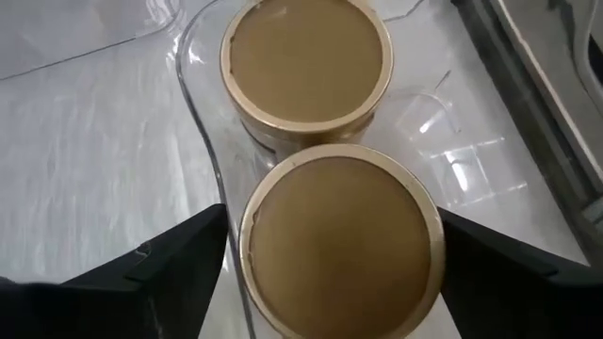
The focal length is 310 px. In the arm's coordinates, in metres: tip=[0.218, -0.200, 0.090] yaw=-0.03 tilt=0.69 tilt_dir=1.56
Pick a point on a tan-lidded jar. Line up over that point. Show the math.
Tan-lidded jar: at (342, 239)
Where the gripper would land: (329, 221)
Offset right in the image: about 0.002 m
Offset up in the image: about -0.008 m
Image right, in the arm's axes = (cos(yaw), sin(yaw)) = (cos(-0.03), sin(-0.03)) = (1.000, -0.030)
Image up, in the arm's axes = (-sin(yaw), cos(yaw)) = (0.030, 1.000)
Move = offset right * image right + offset up * image up = 0.002 * (1.000, -0.030) + (-0.008) * (0.030, 1.000) = (0.002, -0.008) m
New position = tip + move = (0.218, -0.200) + (0.002, -0.008) = (0.220, -0.208) m
Length of the move = sqrt(0.002^2 + (-0.008)^2) = 0.008 m
Lined up before the move (within 0.02 m)? 0.008 < 0.02, so yes
